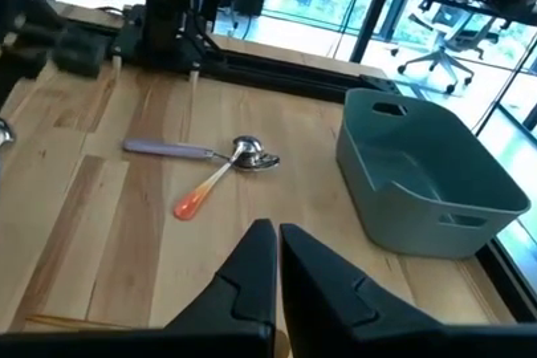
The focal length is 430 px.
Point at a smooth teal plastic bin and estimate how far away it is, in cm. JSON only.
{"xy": [430, 222], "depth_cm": 38.1}
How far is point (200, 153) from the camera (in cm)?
47.1
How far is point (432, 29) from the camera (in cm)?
340.2
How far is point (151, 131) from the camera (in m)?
0.49
